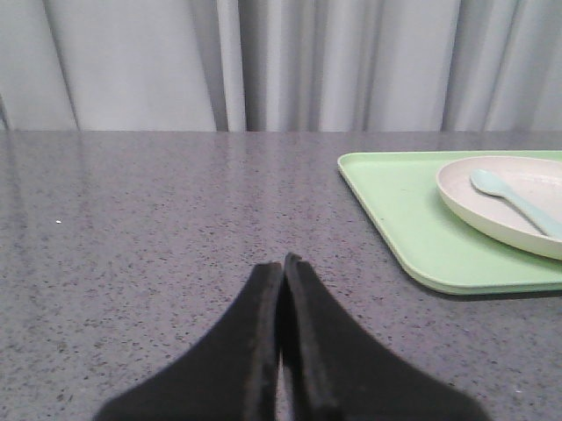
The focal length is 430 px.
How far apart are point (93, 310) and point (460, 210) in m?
0.29

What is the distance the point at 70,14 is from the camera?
1.857 ft

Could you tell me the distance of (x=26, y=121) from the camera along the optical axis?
60.8 centimetres

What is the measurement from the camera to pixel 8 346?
0.25 m

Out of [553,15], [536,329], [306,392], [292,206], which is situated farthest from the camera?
[553,15]

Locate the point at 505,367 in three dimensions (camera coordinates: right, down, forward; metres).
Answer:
(0.124, 0.098, 0.240)

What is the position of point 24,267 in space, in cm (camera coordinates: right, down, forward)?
(-18.8, 5.6, 31.7)

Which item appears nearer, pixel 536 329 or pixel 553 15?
pixel 536 329

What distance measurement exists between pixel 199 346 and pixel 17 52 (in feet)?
2.04

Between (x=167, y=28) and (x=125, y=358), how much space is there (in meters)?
0.46

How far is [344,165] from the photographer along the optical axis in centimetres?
51.3

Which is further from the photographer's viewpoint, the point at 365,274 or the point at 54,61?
the point at 54,61

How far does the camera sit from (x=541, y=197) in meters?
0.44

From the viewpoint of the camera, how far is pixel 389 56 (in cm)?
64.4

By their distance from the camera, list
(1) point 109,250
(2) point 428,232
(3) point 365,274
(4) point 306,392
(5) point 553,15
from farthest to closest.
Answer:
(5) point 553,15 > (2) point 428,232 > (1) point 109,250 > (3) point 365,274 > (4) point 306,392

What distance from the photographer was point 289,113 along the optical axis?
2.170ft

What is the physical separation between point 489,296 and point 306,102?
1.436 ft

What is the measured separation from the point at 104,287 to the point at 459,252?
26.8 cm

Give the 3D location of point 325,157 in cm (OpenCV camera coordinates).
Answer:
(5.6, -4.3, 54.9)

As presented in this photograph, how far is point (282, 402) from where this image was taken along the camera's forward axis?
225 mm

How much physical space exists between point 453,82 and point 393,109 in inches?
3.94

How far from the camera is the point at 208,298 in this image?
0.947ft
